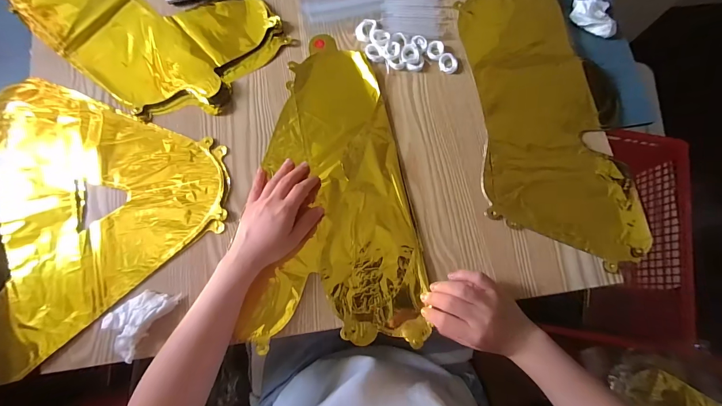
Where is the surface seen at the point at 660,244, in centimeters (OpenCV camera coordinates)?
(69.2, 9.7, 76.8)

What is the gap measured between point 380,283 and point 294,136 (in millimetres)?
234

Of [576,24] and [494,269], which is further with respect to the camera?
[576,24]

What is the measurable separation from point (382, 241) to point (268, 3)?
409mm

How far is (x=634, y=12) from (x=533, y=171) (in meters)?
1.373

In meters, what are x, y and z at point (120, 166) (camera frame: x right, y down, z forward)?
(-0.333, -0.051, 0.459)

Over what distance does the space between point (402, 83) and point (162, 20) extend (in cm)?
38.2

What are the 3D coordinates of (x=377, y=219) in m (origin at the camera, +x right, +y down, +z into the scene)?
(0.022, 0.022, 0.431)

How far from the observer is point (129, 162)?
1.516 feet

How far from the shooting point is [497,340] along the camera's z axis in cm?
36.6

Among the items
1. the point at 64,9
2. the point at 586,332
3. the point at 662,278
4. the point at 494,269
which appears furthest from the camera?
the point at 662,278

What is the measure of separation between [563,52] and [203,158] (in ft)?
1.772

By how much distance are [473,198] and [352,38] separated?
29.7 cm

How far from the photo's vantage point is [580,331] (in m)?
0.641

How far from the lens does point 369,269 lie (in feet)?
1.371

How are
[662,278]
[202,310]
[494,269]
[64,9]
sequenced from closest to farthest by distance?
[202,310]
[494,269]
[64,9]
[662,278]

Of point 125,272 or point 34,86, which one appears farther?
point 34,86

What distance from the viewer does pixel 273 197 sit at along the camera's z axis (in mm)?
408

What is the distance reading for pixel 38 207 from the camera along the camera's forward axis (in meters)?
0.488

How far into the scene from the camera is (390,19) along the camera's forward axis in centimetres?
50.7

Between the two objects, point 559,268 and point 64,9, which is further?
point 64,9

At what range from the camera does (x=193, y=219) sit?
435mm

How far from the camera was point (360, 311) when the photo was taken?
1.333 ft
